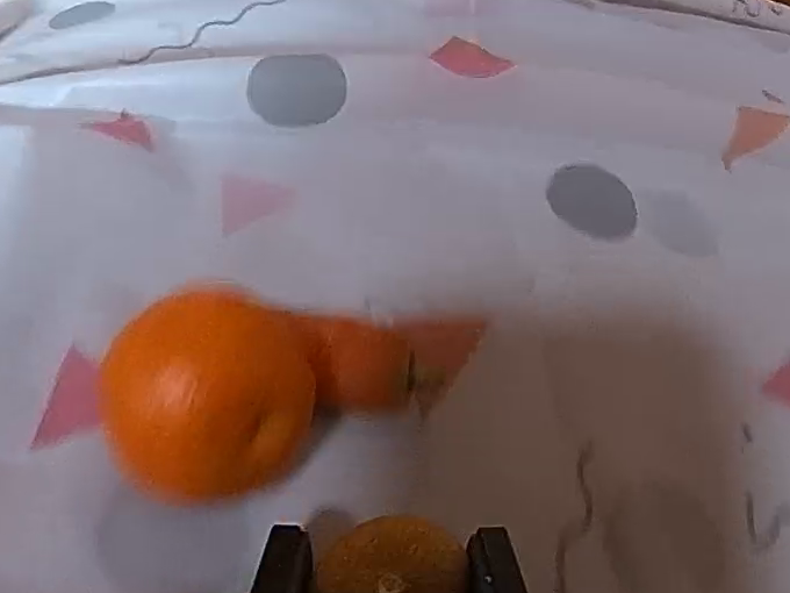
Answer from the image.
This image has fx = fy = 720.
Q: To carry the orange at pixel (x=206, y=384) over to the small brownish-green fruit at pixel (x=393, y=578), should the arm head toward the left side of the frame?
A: no
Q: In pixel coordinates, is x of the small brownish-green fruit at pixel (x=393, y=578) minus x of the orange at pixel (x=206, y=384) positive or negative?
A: positive
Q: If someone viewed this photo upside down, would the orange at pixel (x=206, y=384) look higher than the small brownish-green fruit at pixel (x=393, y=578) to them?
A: no
